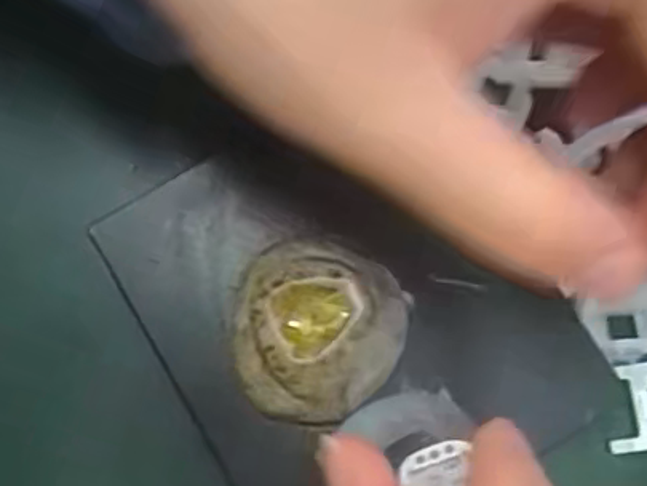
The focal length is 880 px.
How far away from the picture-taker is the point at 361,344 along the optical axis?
20.4 cm

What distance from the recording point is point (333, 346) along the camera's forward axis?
7.93 inches

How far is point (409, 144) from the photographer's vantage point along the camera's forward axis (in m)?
0.15

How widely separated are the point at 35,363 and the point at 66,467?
0.104 feet

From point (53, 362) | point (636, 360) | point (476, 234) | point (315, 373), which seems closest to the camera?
point (476, 234)

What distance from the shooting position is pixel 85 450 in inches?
9.58

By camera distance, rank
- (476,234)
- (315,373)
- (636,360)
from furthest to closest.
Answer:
(636,360) > (315,373) > (476,234)

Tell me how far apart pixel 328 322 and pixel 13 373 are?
113 millimetres

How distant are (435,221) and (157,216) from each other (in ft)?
0.29

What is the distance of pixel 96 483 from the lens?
24.3 cm

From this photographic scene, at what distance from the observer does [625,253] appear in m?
0.16

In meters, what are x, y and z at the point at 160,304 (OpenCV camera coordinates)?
(-0.040, 0.015, 0.218)

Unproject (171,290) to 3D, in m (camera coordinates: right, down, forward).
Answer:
(-0.037, 0.012, 0.217)

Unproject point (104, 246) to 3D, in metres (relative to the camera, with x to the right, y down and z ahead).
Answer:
(-0.054, 0.001, 0.219)

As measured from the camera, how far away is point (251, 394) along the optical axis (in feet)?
0.69

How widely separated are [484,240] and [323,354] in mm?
57

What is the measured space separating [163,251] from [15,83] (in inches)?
2.78

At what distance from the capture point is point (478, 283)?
21.5cm

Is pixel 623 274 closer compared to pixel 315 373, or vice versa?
pixel 623 274

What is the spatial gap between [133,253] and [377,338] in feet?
0.21

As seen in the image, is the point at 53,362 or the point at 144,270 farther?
the point at 53,362

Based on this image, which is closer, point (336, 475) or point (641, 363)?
point (336, 475)

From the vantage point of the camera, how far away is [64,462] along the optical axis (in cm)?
24.7
